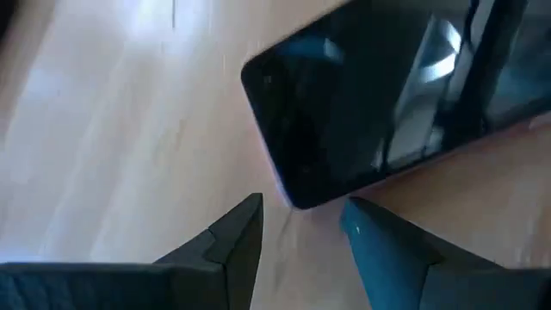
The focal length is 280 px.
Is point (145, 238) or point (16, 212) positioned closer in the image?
point (145, 238)

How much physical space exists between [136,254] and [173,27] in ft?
0.48

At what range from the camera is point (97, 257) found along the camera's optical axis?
18.2cm

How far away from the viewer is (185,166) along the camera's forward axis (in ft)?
0.54

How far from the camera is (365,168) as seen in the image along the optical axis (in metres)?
0.11

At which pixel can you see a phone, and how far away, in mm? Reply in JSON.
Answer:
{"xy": [387, 95], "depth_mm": 107}

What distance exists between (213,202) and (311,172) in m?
0.07

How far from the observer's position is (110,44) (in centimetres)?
20.6

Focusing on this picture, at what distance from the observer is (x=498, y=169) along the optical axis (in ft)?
0.35

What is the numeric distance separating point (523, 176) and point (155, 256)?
0.18m

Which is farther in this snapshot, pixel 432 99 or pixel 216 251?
pixel 432 99

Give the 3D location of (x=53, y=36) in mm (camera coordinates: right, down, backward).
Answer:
(-190, -103, -235)

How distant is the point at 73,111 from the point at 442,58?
0.24m

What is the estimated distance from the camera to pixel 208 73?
16.7 centimetres

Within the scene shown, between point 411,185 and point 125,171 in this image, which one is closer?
point 411,185

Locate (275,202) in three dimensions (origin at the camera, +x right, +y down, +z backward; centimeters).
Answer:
(-0.1, 2.3, -14.0)

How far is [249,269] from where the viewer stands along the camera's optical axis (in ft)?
0.26

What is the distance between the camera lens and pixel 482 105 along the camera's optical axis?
0.319ft
